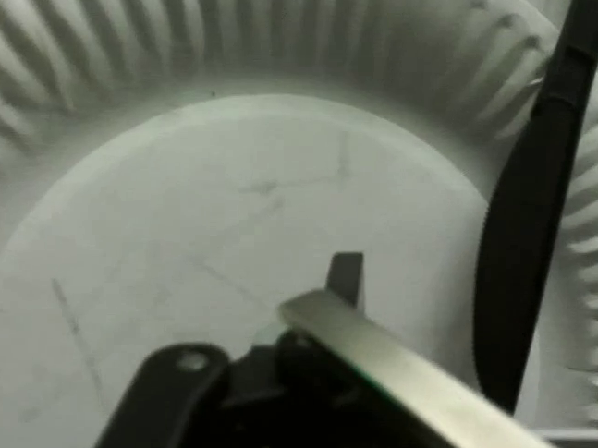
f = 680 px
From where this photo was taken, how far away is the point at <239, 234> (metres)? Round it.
0.17
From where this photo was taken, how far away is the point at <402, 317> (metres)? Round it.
0.18
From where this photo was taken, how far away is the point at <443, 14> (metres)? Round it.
0.16
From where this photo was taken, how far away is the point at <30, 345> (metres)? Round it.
0.17
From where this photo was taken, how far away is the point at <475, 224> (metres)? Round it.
0.18
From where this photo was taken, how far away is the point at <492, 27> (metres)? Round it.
0.16
